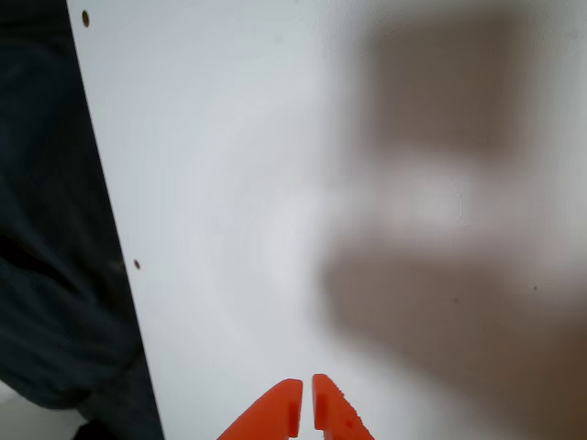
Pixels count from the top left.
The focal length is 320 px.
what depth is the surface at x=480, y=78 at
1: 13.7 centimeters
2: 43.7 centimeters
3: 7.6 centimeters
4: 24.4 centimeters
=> 3
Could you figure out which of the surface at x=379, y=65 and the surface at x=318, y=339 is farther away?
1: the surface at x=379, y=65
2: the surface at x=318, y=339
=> 2
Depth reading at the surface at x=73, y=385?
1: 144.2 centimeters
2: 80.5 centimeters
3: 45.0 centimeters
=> 3
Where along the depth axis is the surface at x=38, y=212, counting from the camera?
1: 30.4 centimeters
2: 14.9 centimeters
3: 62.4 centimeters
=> 1
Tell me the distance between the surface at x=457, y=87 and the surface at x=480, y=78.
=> 0.5 centimeters
